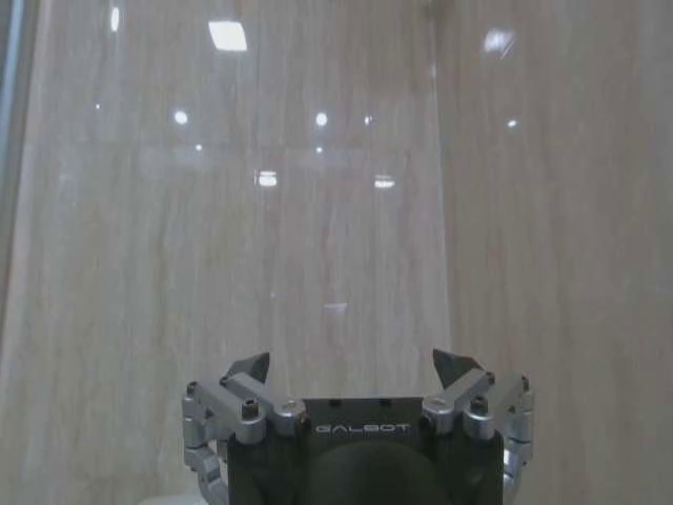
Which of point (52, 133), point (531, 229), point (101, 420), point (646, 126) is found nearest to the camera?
point (646, 126)

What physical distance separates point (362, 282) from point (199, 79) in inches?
22.90

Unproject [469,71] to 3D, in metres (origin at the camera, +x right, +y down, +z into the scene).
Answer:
(0.286, -0.307, 0.742)

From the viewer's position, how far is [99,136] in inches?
33.64

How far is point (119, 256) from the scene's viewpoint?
32.26 inches

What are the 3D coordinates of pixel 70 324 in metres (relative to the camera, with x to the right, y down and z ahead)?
(-0.630, 0.117, 0.792)

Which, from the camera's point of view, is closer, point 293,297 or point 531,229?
point 531,229

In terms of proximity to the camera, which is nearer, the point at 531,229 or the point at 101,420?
the point at 531,229

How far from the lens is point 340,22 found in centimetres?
93.7

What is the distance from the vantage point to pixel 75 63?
872 mm

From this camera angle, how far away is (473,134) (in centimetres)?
72.8

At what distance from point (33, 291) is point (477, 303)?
1021 mm

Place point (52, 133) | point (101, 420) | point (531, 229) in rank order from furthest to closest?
point (52, 133) → point (101, 420) → point (531, 229)

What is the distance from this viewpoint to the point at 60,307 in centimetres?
79.6

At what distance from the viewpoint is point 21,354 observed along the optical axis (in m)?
0.778

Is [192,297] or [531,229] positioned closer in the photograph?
[531,229]

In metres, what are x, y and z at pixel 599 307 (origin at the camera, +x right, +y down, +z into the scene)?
(0.313, 0.045, 0.403)

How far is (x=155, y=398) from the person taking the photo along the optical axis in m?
0.781

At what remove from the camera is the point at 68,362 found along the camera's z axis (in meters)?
0.780

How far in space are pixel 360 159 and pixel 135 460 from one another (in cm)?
75.4

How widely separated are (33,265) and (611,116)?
3.727ft

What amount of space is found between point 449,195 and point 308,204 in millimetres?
356

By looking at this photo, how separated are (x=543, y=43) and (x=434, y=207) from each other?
416mm
